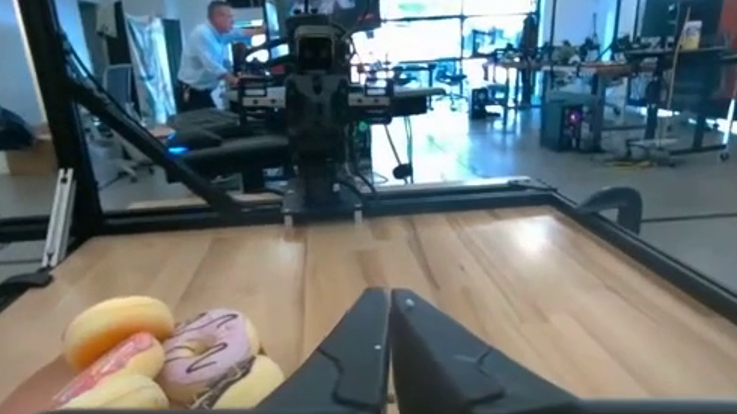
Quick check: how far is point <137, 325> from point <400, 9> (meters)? about 4.548 m
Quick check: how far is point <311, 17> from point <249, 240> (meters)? about 0.307 m
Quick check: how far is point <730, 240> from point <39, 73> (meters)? about 3.098 m
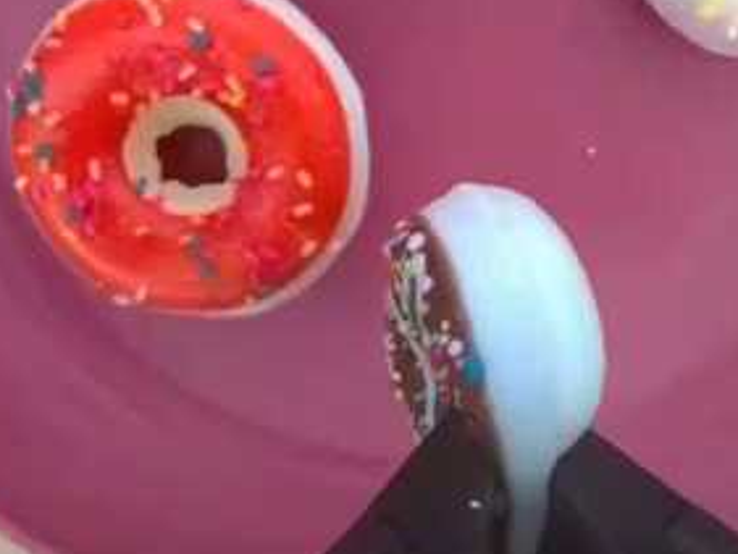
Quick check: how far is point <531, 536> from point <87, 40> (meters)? about 0.084 m
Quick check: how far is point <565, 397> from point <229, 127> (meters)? about 0.060 m
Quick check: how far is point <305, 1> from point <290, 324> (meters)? about 0.050 m
